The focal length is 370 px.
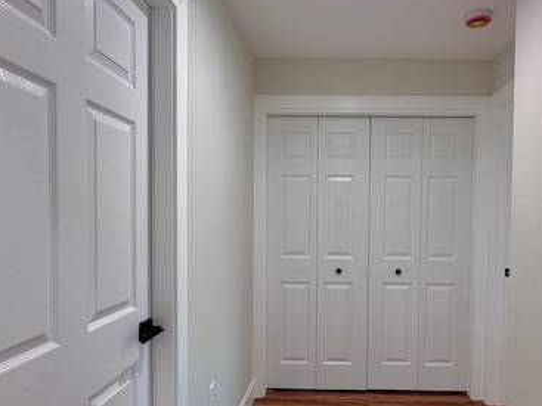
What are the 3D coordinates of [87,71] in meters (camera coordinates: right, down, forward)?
(-0.43, -0.32, 1.02)

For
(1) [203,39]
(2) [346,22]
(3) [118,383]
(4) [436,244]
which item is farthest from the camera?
(4) [436,244]

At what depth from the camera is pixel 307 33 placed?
224cm

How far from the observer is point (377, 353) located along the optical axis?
2510mm

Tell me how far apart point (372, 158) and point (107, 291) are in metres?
1.96

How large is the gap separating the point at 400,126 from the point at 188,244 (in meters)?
1.77

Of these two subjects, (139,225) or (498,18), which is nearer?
(139,225)

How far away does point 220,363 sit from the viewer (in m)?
1.83

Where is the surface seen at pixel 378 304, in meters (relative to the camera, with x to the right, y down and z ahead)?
(0.78, 0.74, 2.52)

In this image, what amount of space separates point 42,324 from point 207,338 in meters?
0.88

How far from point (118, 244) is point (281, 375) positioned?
6.35ft

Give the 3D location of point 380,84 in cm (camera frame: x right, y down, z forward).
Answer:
(76, -79, 250)

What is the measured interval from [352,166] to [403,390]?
5.43 ft

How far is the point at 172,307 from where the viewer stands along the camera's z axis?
130 cm

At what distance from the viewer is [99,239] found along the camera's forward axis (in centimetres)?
105

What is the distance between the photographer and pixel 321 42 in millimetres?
2336

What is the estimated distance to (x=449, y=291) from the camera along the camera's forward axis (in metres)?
2.41

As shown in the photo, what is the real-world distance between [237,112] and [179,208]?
1.02 m

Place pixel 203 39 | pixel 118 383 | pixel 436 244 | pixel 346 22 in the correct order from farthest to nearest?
pixel 436 244 > pixel 346 22 > pixel 203 39 > pixel 118 383

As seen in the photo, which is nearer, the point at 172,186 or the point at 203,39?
the point at 172,186

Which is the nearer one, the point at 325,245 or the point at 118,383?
the point at 118,383

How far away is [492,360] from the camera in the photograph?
7.31 feet

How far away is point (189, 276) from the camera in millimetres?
1436
